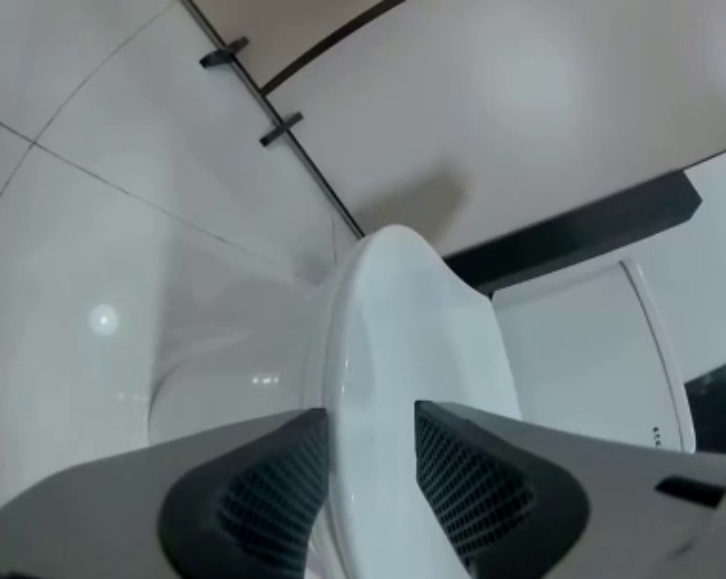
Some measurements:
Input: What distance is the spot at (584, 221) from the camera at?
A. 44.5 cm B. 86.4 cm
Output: B. 86.4 cm
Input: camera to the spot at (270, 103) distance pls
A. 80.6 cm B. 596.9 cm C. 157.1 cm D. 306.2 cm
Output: A. 80.6 cm
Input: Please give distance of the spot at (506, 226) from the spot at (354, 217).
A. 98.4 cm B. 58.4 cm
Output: B. 58.4 cm
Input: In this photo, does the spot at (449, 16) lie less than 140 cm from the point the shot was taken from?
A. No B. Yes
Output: B. Yes
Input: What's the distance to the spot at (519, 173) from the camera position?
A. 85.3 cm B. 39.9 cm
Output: A. 85.3 cm
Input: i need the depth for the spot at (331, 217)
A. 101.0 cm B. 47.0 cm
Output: A. 101.0 cm
